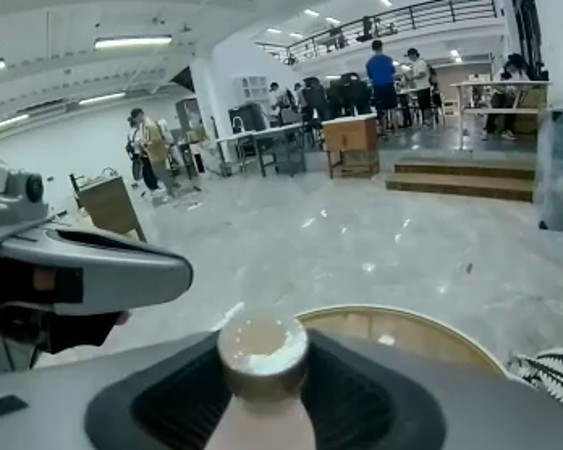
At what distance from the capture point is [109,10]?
1955 mm

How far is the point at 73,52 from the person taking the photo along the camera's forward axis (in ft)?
8.263

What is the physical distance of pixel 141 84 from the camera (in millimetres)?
4715

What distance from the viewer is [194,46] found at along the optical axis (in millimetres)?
3949

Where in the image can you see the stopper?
[262, 352]

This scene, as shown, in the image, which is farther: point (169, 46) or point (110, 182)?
point (169, 46)

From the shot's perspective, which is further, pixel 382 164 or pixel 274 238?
pixel 382 164

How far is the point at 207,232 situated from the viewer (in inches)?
90.26

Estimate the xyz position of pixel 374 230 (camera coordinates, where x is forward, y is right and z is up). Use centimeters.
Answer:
(174.8, 68.6, -4.7)

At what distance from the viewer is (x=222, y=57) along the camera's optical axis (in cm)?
416.7

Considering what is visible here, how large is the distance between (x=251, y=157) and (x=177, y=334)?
394.1 centimetres

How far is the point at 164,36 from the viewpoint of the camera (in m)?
2.754

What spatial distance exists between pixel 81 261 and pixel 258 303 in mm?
1267

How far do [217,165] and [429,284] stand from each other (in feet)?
14.328

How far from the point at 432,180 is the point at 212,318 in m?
2.274

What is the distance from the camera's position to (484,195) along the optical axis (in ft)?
5.962

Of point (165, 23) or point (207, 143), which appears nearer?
point (165, 23)

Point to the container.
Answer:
(256, 442)

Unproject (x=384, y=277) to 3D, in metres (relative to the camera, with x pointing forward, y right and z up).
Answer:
(1.281, 0.561, -0.292)
